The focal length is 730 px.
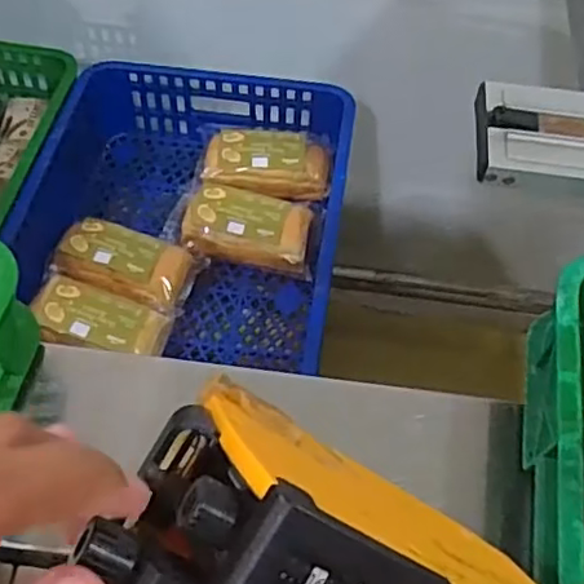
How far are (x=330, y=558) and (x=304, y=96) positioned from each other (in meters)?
1.010

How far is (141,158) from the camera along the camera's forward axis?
1180 mm

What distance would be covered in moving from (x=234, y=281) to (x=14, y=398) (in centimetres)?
55.0

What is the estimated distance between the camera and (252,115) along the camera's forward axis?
45.04 inches

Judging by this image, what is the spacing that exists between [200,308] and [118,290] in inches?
4.89

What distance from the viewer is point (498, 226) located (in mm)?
1636

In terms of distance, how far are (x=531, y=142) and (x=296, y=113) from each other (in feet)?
2.048

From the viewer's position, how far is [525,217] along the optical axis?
1.605 m

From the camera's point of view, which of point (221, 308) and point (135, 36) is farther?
point (135, 36)

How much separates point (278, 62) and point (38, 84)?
45.8 centimetres

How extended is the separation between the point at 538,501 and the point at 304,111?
2.573 feet

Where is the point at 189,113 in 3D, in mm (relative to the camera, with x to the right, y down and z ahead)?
(-164, -286, 1161)

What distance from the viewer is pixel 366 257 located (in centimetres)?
162.0

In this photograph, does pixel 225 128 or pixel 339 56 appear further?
pixel 339 56

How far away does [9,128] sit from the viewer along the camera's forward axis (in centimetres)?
116.2

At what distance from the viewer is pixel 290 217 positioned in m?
1.042

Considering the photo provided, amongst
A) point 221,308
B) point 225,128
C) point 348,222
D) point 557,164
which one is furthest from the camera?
point 348,222

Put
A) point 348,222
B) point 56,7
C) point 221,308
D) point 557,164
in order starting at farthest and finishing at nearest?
point 348,222, point 56,7, point 221,308, point 557,164

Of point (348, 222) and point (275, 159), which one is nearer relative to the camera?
point (275, 159)

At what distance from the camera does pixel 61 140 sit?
101.5 centimetres

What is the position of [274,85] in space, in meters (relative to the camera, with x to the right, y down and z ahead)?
(-0.027, -0.312, 1.106)

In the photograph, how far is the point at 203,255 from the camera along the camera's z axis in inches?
41.16

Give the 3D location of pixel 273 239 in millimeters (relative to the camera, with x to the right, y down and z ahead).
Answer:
(-27, -74, 1036)
